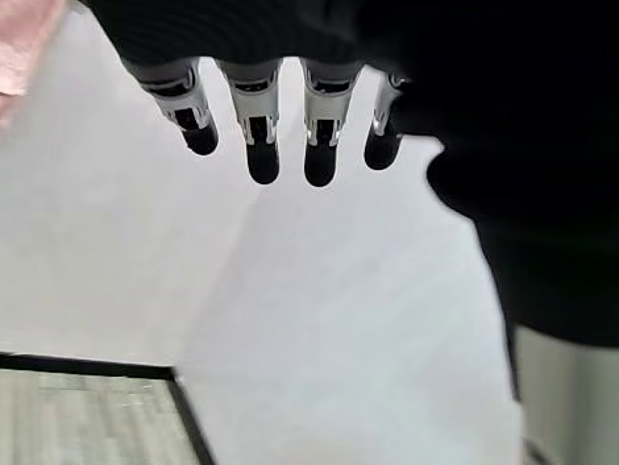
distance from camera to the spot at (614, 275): 0.06 m
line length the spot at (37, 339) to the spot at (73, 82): 0.55 m
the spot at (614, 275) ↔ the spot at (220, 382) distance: 0.89 m
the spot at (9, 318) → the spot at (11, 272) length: 0.11 m
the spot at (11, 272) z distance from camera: 0.81 m
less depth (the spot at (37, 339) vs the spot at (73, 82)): the spot at (73, 82)
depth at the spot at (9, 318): 0.84 m
